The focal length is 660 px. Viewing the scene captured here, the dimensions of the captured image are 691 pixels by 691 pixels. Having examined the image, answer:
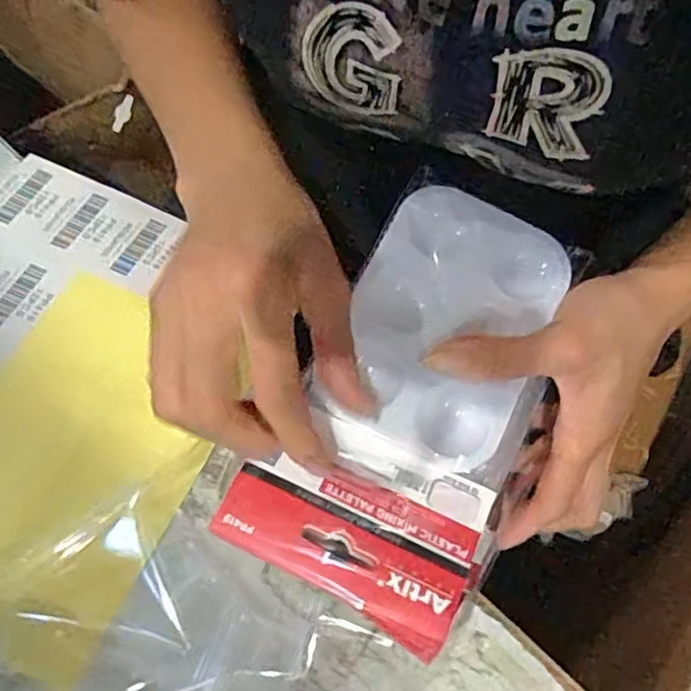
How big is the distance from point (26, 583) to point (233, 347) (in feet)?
0.494

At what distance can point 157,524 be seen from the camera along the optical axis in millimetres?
304

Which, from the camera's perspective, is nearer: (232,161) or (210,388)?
(210,388)

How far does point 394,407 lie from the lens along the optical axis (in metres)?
0.285

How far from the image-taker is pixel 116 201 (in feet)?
1.309

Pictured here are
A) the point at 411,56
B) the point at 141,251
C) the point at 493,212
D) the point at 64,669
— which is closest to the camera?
the point at 411,56

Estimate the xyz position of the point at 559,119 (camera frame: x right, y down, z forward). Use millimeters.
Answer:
(78, -82, 240)

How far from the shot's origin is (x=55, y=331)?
0.355m

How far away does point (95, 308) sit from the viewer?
36.1 cm

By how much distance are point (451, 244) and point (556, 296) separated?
0.054 meters

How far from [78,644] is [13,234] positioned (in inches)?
9.06

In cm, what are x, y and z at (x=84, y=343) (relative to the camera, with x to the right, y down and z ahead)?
(-14.0, -0.1, 35.2)

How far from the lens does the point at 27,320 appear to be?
35.4 centimetres

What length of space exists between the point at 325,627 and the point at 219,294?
0.511 ft

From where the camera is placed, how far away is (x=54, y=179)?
1.316ft

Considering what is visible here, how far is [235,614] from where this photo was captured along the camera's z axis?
28.9 centimetres

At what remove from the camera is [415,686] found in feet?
0.918

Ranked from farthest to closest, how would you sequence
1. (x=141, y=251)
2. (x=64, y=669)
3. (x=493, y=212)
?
(x=141, y=251) → (x=493, y=212) → (x=64, y=669)

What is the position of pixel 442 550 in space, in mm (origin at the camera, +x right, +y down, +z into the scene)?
(39, 82, 263)

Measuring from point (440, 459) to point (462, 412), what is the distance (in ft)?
0.086

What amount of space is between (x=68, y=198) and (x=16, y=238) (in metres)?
0.039

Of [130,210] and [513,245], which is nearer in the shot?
[513,245]

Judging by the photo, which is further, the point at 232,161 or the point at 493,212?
the point at 493,212
